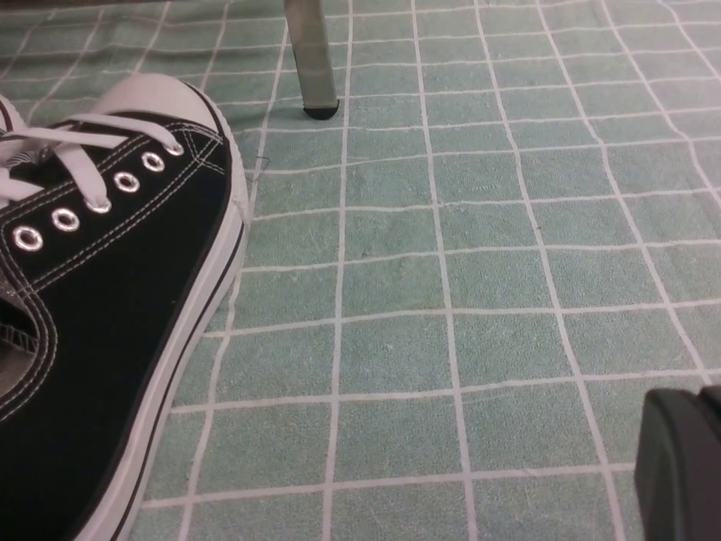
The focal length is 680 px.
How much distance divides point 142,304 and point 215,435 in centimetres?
5.6

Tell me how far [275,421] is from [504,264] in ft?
0.416

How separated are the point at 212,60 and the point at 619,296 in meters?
0.316

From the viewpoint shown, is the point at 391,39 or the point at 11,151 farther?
the point at 391,39

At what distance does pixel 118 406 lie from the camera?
9.35 inches

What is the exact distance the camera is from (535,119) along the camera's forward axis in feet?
1.313

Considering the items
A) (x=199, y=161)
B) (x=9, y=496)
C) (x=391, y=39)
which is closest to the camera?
(x=9, y=496)

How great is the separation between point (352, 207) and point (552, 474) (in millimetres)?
174

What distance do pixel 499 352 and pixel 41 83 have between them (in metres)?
0.344

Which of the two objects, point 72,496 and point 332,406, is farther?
point 332,406

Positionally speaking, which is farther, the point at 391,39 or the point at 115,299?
the point at 391,39

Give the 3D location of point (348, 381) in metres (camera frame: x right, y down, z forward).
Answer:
(-0.005, 0.044, 0.273)

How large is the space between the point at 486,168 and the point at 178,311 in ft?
0.600

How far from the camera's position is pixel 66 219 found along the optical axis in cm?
24.8

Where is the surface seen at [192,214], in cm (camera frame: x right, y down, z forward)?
(-6.9, -2.3, 28.8)

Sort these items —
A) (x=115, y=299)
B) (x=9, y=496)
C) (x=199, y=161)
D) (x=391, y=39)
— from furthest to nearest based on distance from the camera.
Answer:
(x=391, y=39)
(x=199, y=161)
(x=115, y=299)
(x=9, y=496)

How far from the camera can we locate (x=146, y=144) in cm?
29.1

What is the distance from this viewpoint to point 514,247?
1.053ft

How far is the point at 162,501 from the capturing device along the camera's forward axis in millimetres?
243

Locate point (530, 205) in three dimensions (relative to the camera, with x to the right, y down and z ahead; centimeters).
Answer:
(8.7, -3.3, 34.3)

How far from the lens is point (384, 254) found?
32.6 centimetres

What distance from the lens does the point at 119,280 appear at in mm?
251

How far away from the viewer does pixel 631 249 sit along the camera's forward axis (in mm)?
313
